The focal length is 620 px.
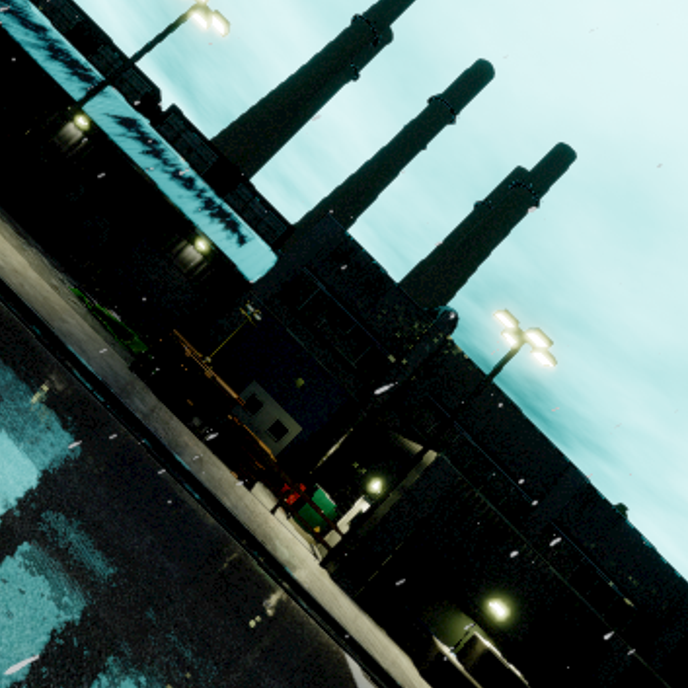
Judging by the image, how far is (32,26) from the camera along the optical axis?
29372mm

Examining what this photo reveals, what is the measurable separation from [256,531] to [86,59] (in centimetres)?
3214

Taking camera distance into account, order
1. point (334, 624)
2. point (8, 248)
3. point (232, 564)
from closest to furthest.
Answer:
point (232, 564)
point (334, 624)
point (8, 248)

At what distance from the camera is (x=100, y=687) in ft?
19.2

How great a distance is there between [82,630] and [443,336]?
75.0 ft

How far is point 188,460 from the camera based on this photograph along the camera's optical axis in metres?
15.6

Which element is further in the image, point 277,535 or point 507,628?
point 507,628

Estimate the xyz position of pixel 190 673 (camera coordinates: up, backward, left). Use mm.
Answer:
(-3657, -7583, 1782)

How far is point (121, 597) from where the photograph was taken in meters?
7.54

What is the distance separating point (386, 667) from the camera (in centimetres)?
1626

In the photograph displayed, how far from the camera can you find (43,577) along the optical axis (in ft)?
20.9

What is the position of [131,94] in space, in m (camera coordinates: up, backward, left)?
(15.44, -35.89, 13.14)

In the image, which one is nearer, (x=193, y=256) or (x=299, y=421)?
(x=299, y=421)

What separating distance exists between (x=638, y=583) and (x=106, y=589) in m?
29.8

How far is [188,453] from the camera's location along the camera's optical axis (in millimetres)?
16381

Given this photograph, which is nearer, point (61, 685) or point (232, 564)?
point (61, 685)

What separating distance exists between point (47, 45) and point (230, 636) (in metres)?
30.7

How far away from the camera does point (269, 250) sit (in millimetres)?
35977

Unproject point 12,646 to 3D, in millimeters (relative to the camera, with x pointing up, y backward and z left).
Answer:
(-2360, -5205, 2661)

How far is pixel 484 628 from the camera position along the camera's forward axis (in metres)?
21.3

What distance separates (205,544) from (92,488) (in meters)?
3.44

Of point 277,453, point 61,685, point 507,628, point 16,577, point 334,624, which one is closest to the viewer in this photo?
point 61,685

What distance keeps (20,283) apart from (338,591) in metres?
12.3
